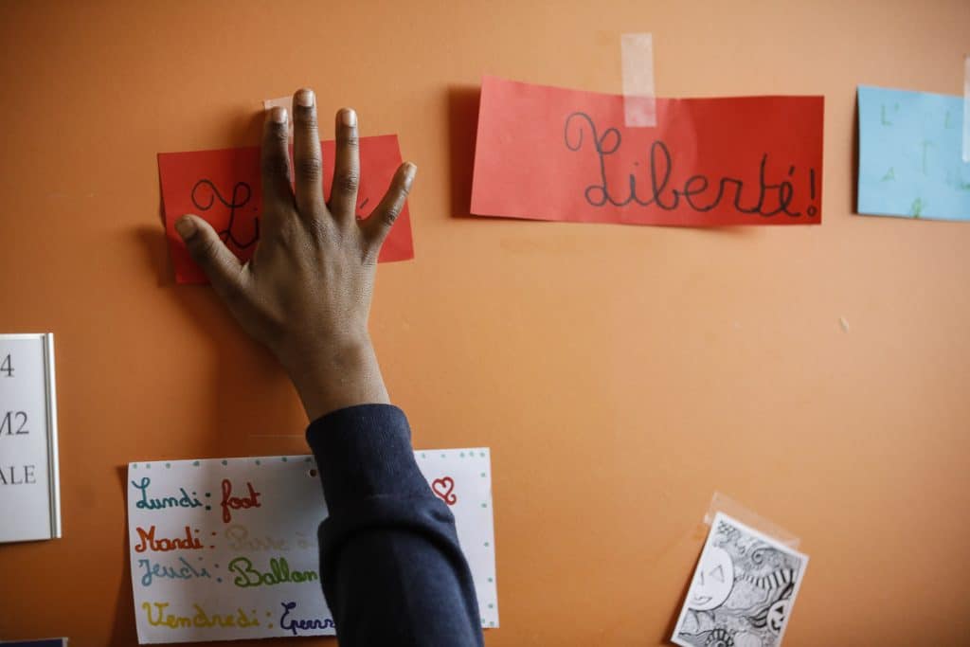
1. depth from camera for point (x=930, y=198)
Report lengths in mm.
463 mm.
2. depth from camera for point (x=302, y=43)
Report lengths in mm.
416 mm.
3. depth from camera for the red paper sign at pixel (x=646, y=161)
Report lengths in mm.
438 mm.
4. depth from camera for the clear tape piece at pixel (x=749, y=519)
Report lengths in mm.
453 mm.
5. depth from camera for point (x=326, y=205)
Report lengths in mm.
404 mm.
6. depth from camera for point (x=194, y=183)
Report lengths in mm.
410 mm.
